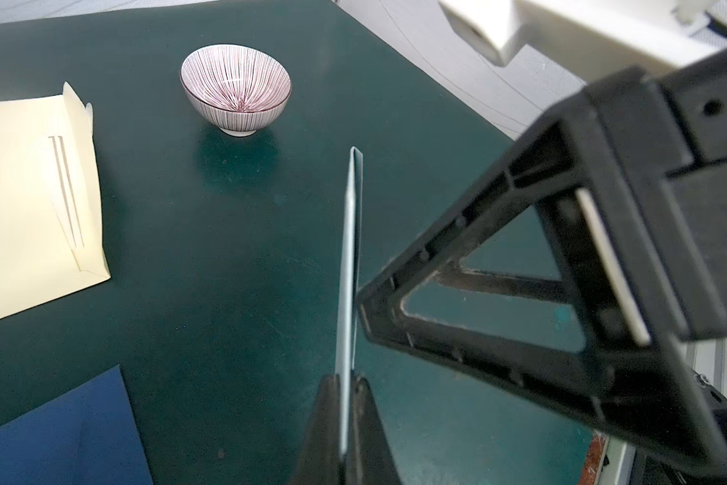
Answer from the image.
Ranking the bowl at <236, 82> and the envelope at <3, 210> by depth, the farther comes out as the bowl.
